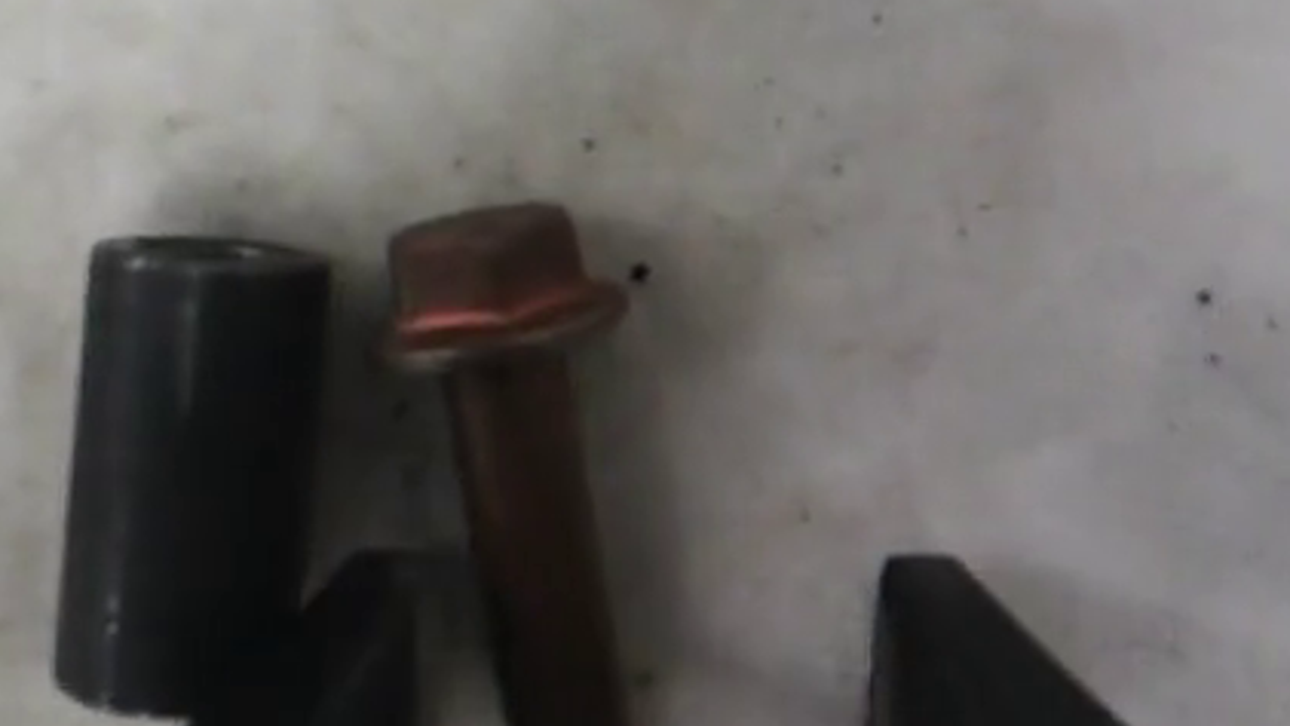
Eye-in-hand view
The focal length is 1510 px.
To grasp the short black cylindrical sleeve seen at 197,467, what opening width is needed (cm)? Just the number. 1.7
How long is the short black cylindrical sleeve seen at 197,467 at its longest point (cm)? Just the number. 3.4
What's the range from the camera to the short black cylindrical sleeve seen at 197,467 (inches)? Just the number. 4.3
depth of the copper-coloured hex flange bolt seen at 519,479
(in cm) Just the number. 11.3
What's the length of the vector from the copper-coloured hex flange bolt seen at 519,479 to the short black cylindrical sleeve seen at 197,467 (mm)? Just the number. 23
